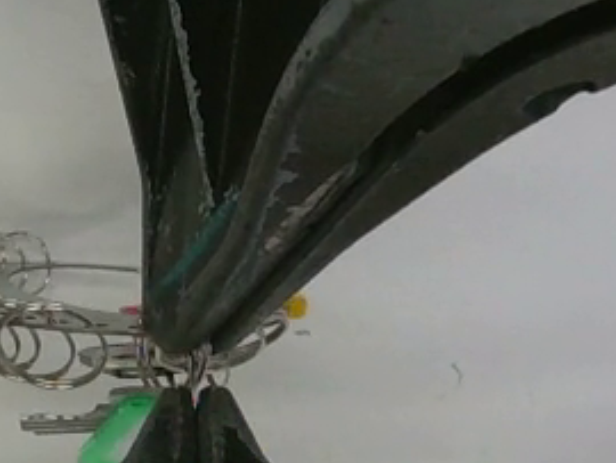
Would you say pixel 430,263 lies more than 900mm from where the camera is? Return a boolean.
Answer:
False
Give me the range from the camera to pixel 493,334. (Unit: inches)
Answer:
The camera is 15.1in from pixel 493,334.
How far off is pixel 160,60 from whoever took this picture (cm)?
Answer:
Roughly 13.8cm.
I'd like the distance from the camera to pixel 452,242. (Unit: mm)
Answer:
The depth is 372mm.
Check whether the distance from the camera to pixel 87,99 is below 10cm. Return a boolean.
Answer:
False
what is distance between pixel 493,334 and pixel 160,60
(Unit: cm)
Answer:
I'd say 27.4cm.
